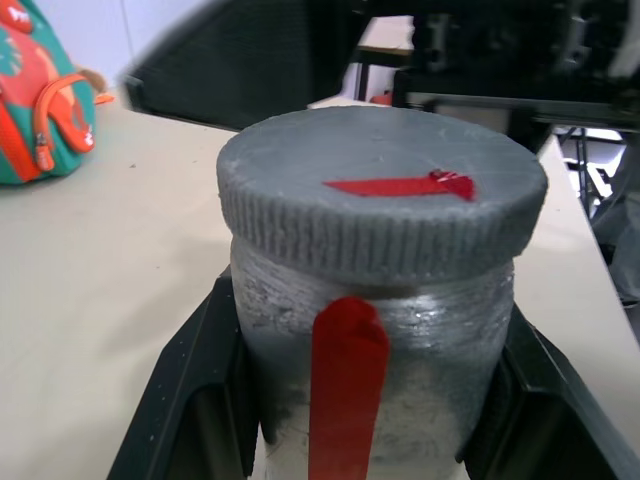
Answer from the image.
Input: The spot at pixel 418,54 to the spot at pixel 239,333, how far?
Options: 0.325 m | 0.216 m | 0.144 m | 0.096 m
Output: 0.096 m
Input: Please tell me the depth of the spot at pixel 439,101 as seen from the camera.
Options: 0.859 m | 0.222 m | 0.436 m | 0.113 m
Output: 0.113 m
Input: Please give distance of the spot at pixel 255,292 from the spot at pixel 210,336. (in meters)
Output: 0.013 m.
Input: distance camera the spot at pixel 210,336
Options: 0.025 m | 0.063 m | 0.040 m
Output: 0.063 m
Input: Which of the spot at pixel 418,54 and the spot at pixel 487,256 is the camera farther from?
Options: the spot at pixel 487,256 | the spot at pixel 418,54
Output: the spot at pixel 418,54
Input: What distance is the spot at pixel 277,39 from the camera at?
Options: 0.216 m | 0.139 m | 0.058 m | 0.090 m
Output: 0.090 m
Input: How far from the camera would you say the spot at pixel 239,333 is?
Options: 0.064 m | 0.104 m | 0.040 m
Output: 0.064 m
